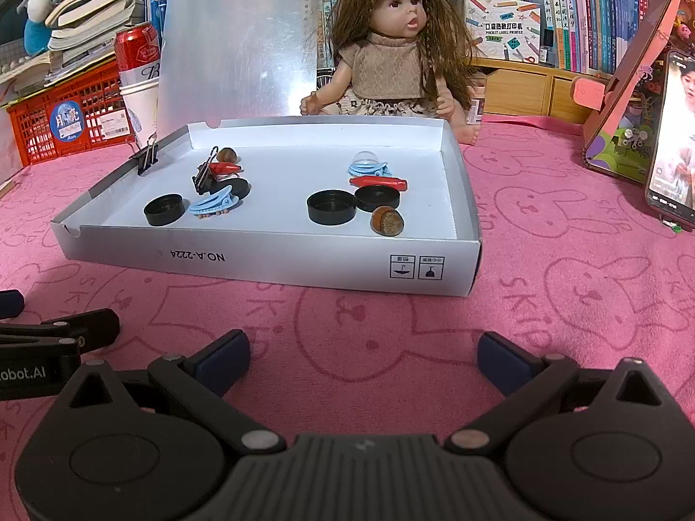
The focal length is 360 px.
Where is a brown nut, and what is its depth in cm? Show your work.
Pixel: (387, 221)
Edges: (370, 221), (403, 221)
Apparent size = 403 - 370 = 33 px
Physical size ≈ 2.1 cm
Distance = focal length · physical size / apparent size = 360 · 2.1 / 33 = 22.9 cm
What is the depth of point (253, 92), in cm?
41.9
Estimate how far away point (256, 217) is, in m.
0.25
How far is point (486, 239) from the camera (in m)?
0.23
